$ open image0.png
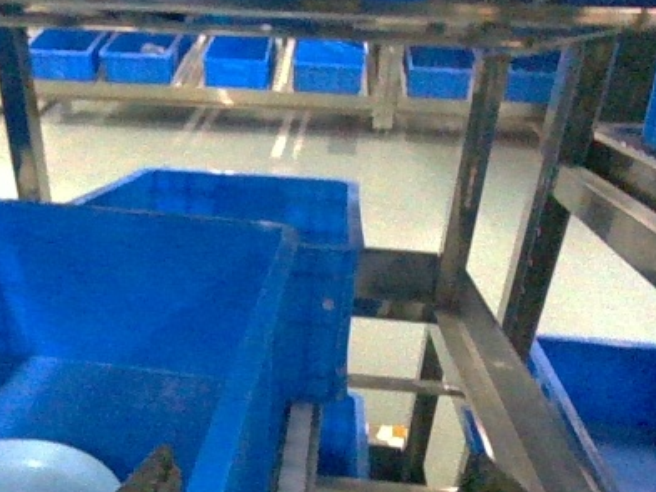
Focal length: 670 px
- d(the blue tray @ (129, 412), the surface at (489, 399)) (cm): 38.7
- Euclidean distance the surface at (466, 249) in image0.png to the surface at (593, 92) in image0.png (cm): 27.0
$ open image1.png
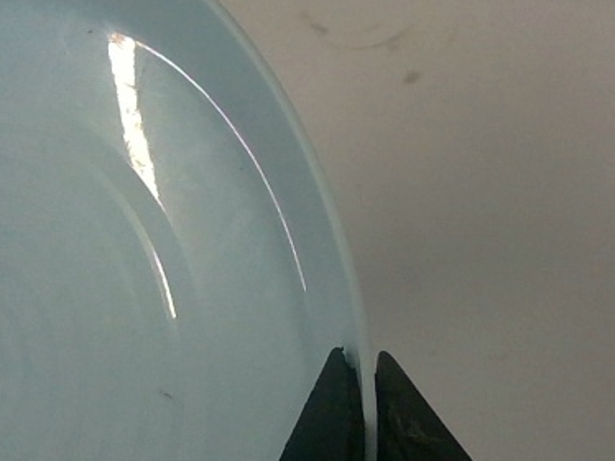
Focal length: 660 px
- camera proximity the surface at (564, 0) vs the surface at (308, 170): surface at (308, 170)
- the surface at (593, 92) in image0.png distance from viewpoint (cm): 89.4
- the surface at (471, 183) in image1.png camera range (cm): 23.6
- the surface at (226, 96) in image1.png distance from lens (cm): 11.1
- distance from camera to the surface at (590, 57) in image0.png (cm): 87.1
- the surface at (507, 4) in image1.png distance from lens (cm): 24.7
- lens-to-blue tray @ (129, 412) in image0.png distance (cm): 57.4
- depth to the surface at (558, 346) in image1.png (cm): 21.2
